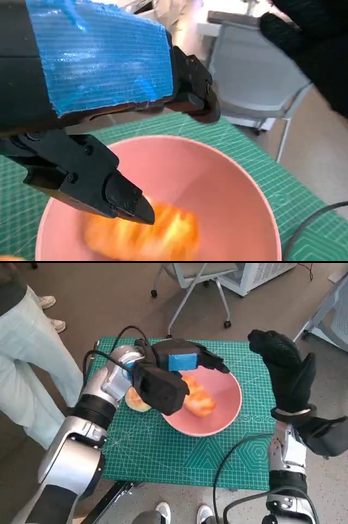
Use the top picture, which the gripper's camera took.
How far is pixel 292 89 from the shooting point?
0.931m

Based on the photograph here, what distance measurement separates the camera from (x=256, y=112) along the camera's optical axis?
1.057 m

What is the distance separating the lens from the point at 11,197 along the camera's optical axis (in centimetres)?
28.4

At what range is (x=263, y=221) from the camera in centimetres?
19.7

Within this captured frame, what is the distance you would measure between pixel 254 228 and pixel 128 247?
0.122 m

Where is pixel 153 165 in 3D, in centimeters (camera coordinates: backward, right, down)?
(-27.5, -2.6, 4.3)

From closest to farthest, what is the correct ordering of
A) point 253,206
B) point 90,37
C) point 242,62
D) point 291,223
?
point 90,37 < point 253,206 < point 291,223 < point 242,62

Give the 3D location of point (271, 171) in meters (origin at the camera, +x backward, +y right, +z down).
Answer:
(-0.366, 0.170, 0.068)

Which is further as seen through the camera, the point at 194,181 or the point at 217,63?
the point at 217,63

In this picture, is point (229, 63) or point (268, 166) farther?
point (229, 63)

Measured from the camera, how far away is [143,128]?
1.409 ft

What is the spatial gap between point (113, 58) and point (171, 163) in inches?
8.94

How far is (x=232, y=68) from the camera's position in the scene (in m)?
0.921

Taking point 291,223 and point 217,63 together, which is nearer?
point 291,223

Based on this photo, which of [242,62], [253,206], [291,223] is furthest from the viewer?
[242,62]

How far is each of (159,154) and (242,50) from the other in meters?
0.744

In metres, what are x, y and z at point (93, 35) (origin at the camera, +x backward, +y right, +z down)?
(-0.056, -0.021, -0.025)

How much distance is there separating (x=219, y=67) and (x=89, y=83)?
0.943 m

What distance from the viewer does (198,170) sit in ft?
0.896

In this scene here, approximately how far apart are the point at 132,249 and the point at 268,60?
88.5 cm

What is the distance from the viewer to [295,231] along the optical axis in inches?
10.93

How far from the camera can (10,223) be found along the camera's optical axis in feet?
0.842

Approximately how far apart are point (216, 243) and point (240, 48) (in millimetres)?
799
